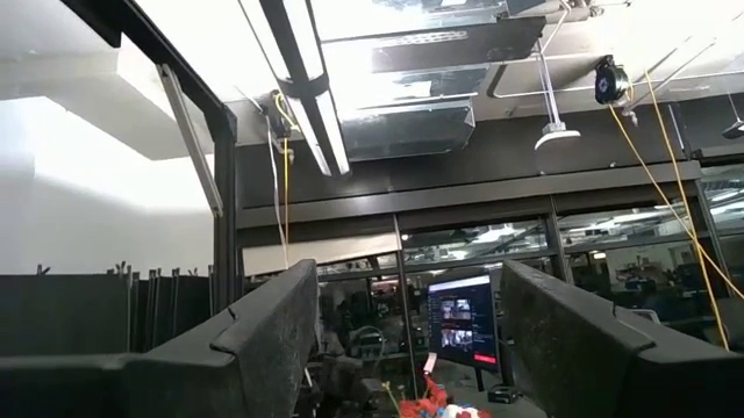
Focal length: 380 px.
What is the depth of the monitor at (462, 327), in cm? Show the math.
Physical size ≈ 30.2 cm
Opposite edges: (460, 280), (464, 363)
Size in pixels = sqrt((464 - 460)^2 + (363 - 280)^2) = 83 px
Depth = focal length * physical size / size in pixels = 380 * 30.2 / 83 = 138.3 cm
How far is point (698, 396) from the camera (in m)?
0.048
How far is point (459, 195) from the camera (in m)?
3.628
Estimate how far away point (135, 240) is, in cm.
261.9
